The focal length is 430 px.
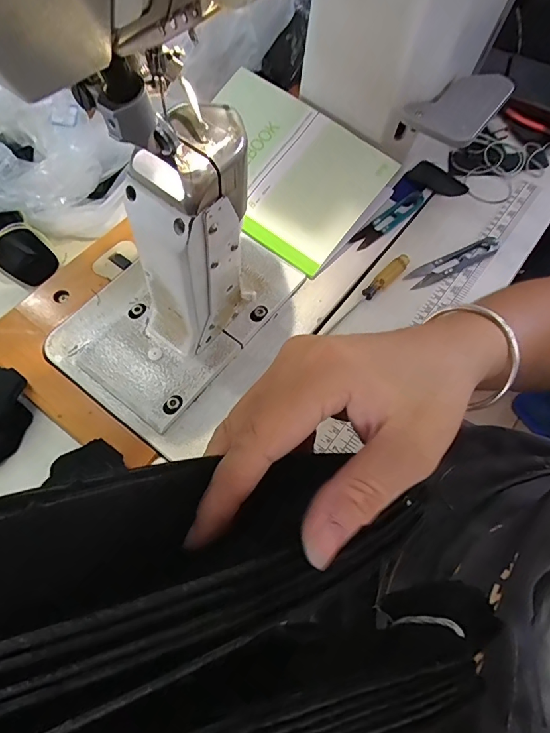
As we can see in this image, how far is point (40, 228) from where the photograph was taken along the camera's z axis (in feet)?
1.46

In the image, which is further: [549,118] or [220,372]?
[549,118]

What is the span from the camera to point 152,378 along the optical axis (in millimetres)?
358

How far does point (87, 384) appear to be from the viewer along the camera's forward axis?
0.36 meters

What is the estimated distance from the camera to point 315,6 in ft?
1.24

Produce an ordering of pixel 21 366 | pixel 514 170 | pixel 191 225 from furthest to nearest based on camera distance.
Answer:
1. pixel 514 170
2. pixel 21 366
3. pixel 191 225

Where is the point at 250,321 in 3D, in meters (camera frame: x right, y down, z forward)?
(-0.022, -0.041, 0.387)

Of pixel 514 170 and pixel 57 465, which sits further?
pixel 514 170

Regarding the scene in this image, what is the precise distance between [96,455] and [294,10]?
0.52m

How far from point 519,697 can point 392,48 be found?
1.495 ft

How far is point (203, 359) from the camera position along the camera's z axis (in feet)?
1.21

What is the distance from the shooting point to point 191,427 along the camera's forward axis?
355 mm

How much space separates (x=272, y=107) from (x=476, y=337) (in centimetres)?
34.6

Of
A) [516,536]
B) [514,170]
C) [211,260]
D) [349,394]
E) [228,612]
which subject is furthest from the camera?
[514,170]

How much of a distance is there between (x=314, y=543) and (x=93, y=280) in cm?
35.1

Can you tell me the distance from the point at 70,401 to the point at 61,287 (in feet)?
0.37

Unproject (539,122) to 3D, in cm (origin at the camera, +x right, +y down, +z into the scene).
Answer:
(29.0, -26.8, 47.3)

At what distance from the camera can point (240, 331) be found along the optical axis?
0.38 metres

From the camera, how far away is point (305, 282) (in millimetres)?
414

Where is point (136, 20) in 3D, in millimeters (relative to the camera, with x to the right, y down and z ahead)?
(-48, -119, 149)

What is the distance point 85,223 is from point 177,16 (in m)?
0.33

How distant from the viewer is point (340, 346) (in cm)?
15.6

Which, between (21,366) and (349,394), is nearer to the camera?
(349,394)
